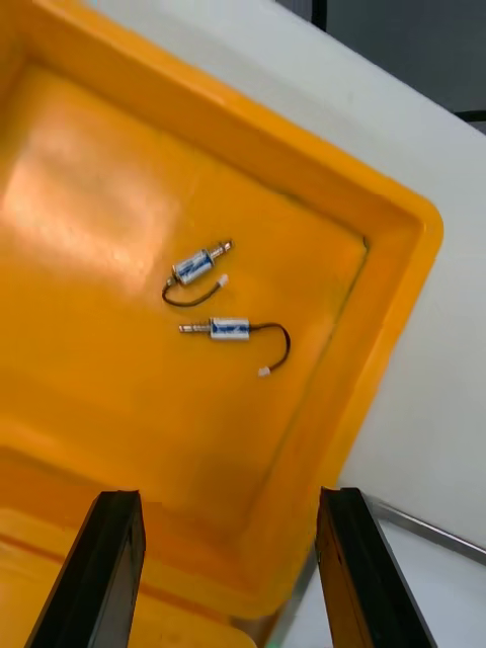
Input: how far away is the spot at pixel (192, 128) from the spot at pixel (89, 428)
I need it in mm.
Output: About 237 millimeters.
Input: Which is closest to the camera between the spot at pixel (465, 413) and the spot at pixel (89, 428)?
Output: The spot at pixel (89, 428).
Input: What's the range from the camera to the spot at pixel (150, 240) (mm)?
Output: About 309 millimeters.
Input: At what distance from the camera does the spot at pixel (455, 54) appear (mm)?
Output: About 1098 millimeters.
